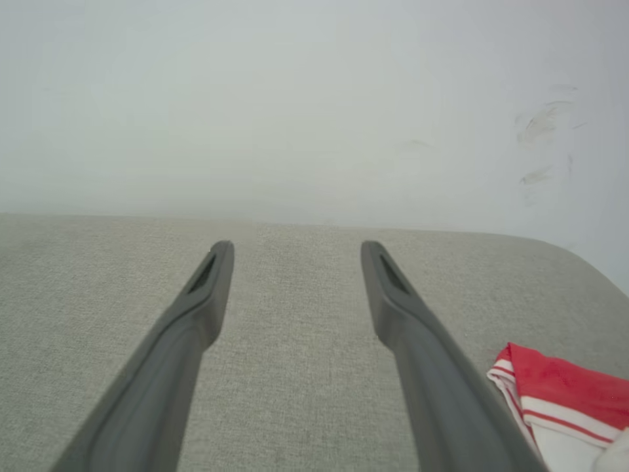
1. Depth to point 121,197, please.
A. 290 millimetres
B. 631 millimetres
B.
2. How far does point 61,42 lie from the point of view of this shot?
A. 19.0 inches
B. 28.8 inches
A.
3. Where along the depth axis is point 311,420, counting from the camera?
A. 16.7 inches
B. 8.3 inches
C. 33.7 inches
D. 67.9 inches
B.
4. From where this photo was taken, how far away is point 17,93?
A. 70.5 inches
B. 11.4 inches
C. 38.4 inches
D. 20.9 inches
D.
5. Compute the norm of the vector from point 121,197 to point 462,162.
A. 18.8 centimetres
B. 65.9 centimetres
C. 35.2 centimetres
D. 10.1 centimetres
B.
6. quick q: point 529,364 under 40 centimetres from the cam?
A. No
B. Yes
B.
